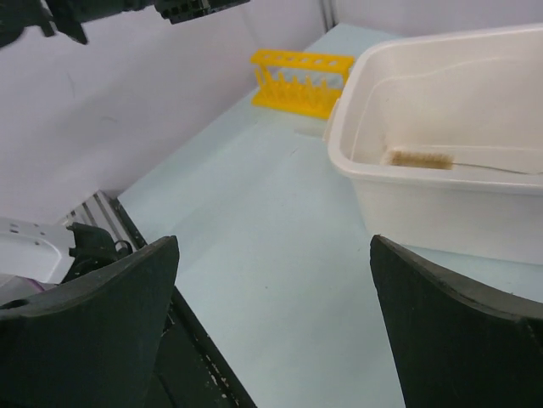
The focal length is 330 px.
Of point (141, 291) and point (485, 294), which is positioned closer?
point (485, 294)

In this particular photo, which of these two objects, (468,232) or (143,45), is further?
(143,45)

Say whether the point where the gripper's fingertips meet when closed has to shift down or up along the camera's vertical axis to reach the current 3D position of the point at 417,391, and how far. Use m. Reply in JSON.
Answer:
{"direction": "down", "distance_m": 0.040}

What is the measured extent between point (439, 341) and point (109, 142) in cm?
75.2

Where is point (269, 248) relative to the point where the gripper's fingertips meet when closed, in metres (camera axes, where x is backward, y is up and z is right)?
(-0.366, -0.048, -0.008)

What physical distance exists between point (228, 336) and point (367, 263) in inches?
8.47

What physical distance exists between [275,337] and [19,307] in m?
0.39

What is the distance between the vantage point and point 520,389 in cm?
6.2

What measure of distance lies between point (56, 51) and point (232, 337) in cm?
56.0

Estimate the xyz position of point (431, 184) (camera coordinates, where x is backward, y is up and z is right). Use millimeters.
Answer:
(-301, 20, 142)

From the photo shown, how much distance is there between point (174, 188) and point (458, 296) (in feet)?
2.12

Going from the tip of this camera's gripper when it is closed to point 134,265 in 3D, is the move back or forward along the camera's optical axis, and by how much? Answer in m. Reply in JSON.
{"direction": "back", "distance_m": 0.043}

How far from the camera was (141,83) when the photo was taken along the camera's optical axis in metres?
0.68

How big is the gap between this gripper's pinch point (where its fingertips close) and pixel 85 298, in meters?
0.08

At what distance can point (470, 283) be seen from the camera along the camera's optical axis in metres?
0.09

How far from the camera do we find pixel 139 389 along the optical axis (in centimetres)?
10.8

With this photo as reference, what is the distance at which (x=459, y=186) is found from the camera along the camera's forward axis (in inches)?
11.44

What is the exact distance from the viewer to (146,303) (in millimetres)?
114

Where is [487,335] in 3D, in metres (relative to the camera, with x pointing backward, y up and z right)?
(-0.067, -0.026, 0.043)

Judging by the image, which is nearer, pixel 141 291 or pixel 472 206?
pixel 141 291

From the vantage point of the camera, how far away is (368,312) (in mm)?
415

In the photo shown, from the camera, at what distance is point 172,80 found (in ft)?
2.35

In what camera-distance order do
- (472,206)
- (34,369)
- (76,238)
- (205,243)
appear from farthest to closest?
(205,243)
(76,238)
(472,206)
(34,369)

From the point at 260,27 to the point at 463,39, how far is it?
0.51 metres

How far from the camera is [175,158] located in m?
0.73

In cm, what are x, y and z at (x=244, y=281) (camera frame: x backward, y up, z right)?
(-49.5, -11.2, -4.6)

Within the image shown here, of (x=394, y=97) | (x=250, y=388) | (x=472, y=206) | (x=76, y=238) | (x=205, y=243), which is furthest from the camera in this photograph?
(x=205, y=243)
